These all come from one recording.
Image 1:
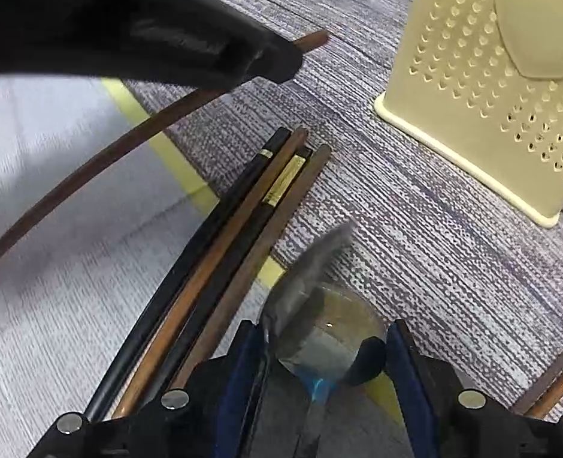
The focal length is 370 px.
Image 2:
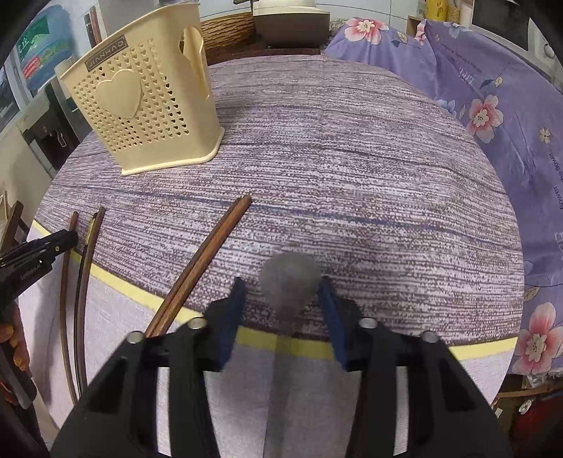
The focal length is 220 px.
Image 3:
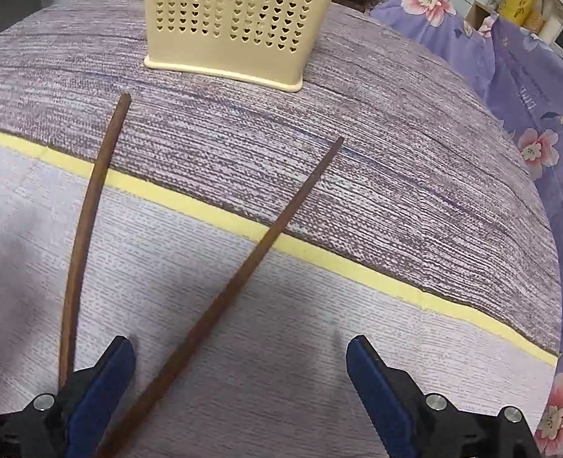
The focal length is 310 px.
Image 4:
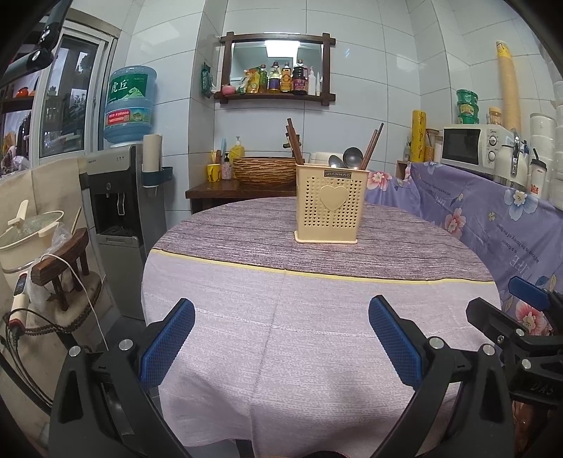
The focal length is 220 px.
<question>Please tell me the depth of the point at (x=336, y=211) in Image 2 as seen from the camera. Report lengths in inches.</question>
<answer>6.1</answer>
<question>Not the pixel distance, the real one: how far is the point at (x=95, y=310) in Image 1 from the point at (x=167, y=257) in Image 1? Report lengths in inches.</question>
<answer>1.4</answer>
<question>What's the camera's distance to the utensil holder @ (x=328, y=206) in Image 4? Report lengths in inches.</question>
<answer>16.1</answer>
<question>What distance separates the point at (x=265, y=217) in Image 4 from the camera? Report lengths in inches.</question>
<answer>22.6</answer>
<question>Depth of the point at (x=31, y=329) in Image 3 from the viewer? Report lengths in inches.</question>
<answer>3.8</answer>
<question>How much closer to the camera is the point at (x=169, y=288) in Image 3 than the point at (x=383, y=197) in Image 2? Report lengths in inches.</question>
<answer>1.3</answer>
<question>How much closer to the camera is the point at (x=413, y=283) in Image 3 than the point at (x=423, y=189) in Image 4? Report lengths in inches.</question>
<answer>33.9</answer>
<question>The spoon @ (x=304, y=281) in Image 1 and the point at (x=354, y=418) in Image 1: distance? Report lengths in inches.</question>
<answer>2.0</answer>
